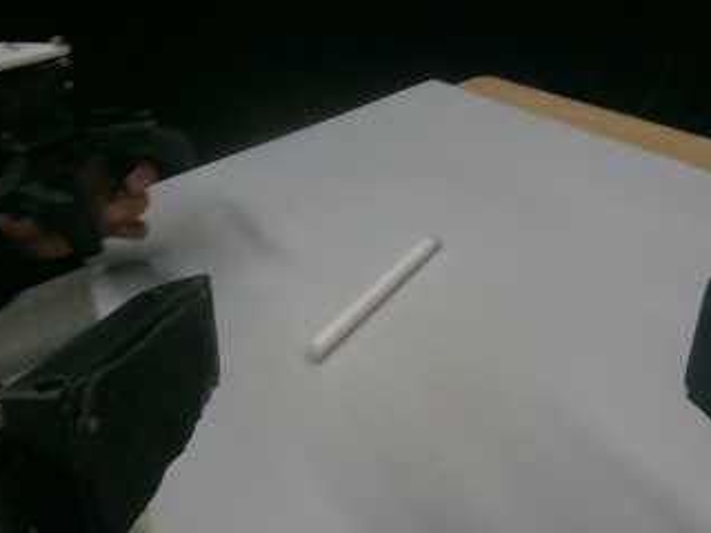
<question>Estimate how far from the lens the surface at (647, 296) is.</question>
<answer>Close to 31.1 cm.</answer>
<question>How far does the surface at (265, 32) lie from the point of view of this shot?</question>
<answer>86.4 cm.</answer>
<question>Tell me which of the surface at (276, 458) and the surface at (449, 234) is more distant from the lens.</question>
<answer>the surface at (449, 234)</answer>
